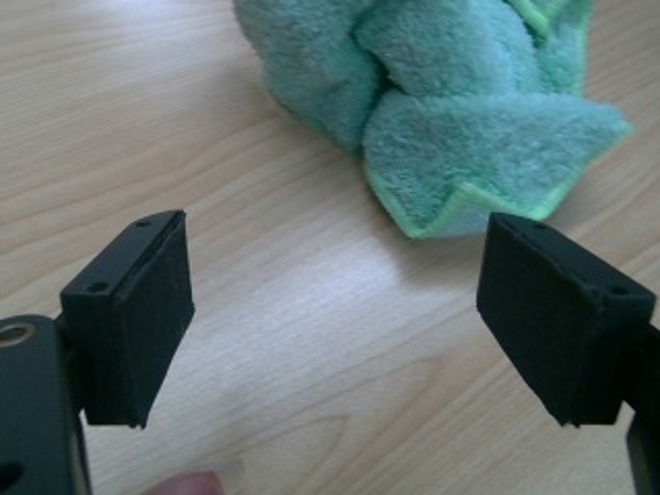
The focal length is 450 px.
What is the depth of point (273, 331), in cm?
16.0
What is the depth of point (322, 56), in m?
0.165
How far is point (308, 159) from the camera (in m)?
0.200
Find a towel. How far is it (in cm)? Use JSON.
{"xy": [446, 102], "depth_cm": 15.3}
